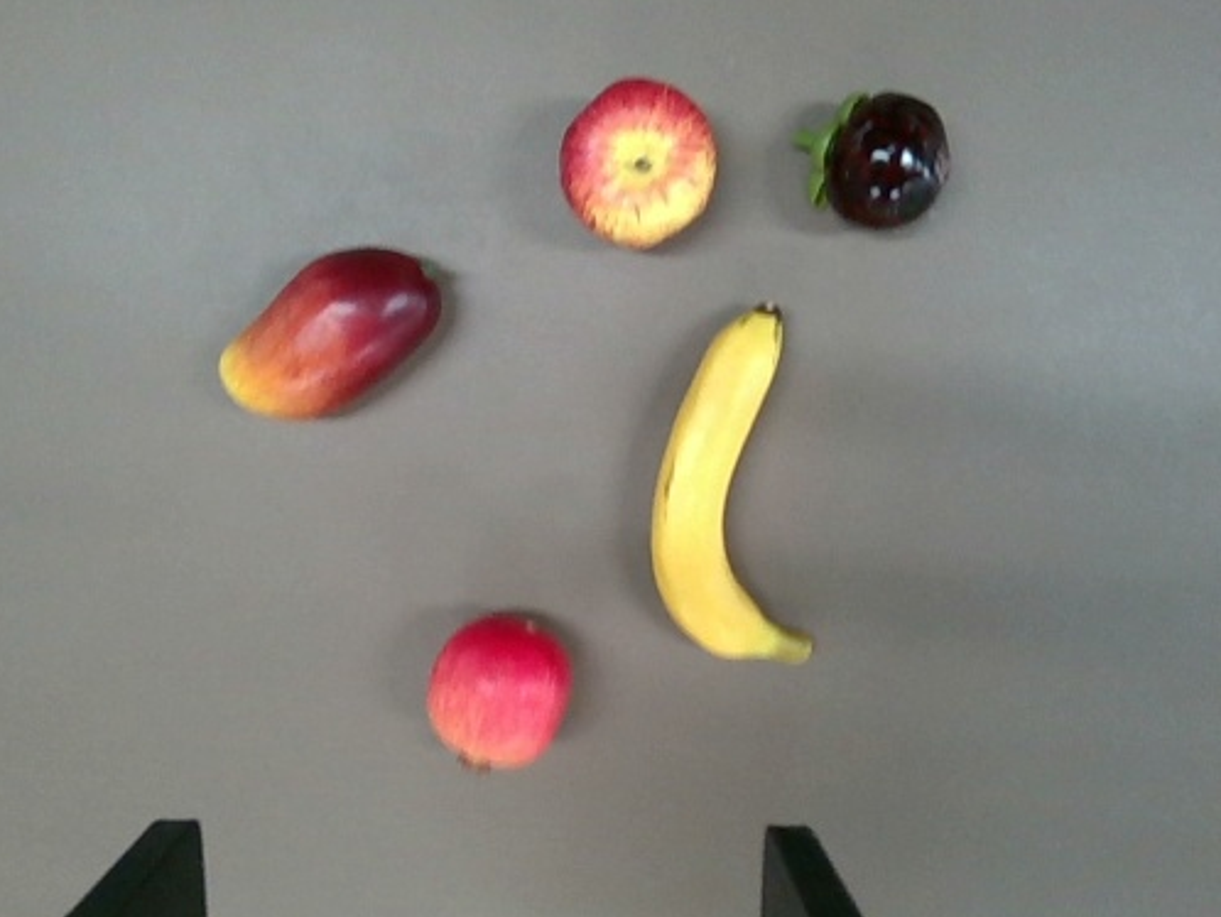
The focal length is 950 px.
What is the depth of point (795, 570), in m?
0.526
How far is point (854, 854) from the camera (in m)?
0.560
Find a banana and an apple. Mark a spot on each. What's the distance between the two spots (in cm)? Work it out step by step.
Banana: at (707, 601), depth ≈ 49.9 cm
Apple: at (641, 155), depth ≈ 42.7 cm
Gap in the image plane ≈ 21.1 cm
Depth gap = 49.9 - 42.7 = 7.2 cm
Total distance = √(gap in the image plane² + depth gap²) = √(21.1² + 7.2²) = 22.3 cm
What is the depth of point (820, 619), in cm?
53.1
